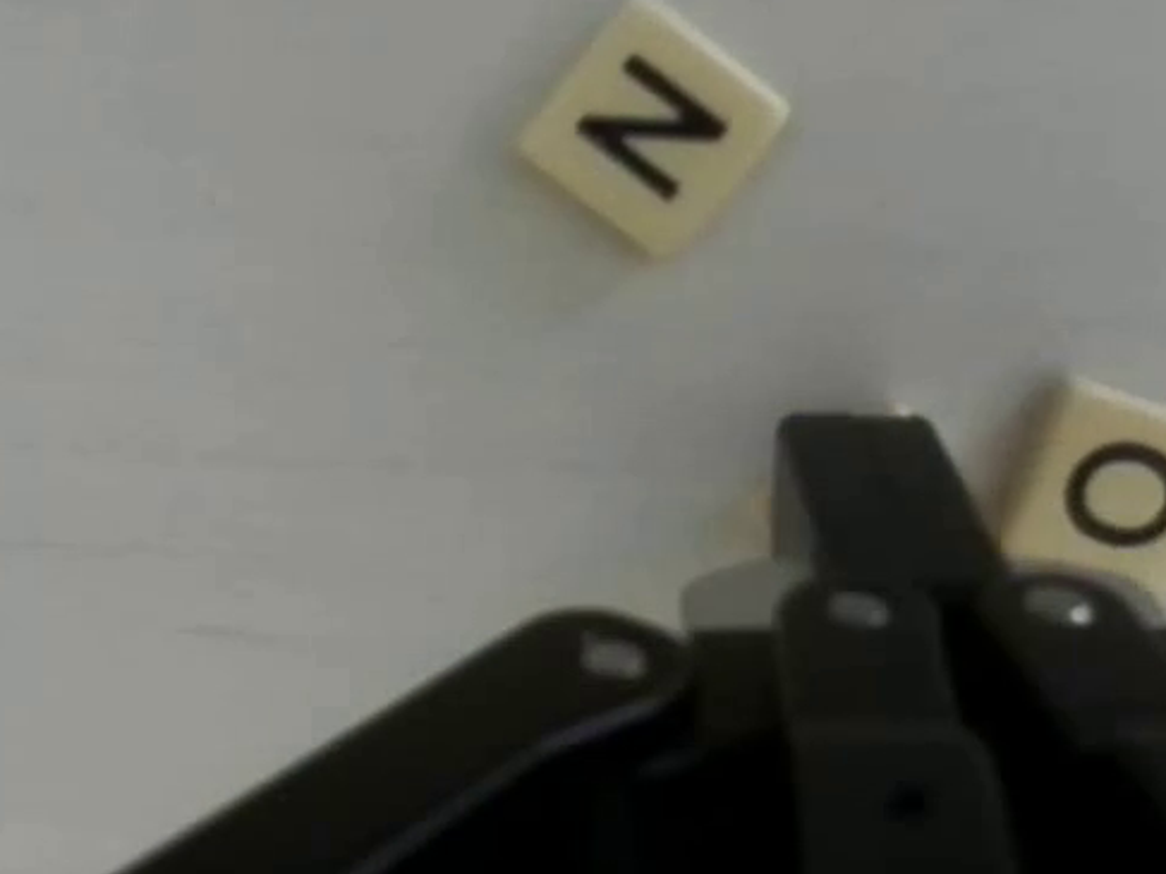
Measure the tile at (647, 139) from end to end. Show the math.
Actual span ≈ 1.9 cm
Endpoints: (593, 209), (718, 48)
Span in the image = √((718 − 593)² + (209 − 48)²) = 204 px
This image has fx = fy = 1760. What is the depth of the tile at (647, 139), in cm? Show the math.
Depth = focal length × actual span / span in the image = 1760 × 1.9 / 204 = 16.4 cm
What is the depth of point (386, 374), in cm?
17.3
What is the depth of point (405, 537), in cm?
17.7
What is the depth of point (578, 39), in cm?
16.3
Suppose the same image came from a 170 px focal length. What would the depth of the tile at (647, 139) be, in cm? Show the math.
Depth = focal length × actual span / span in the image = 170 × 1.9 / 204 = 1.6 cm
